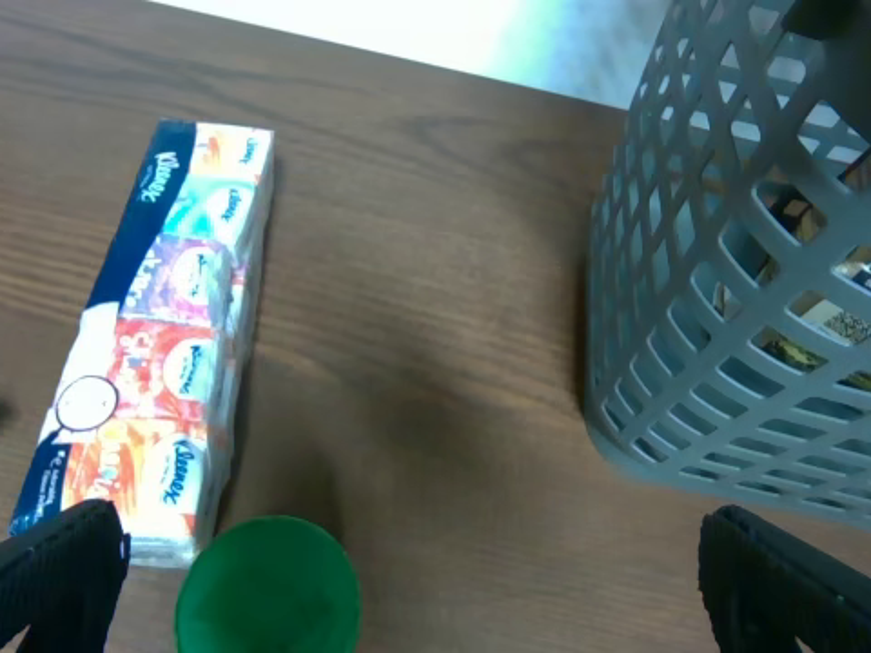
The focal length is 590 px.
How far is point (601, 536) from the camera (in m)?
0.329
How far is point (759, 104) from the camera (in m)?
0.184
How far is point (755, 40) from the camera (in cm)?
19.2
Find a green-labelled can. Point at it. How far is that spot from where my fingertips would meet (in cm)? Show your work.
Where the fingertips would meet: pixel (408, 535), depth ≈ 9.5 cm
Green-labelled can: pixel (271, 595), depth ≈ 21.2 cm
Forward = object depth − fingertip depth = 21.2 − 9.5 = 11.7 cm
Right of the fingertips ≈ -5.1 cm
Down from the fingertips ≈ 6.3 cm
Total distance = √(forward² + right² + down²) = √(11.7² + (-5.1)² + 6.3²) = 14.2 cm
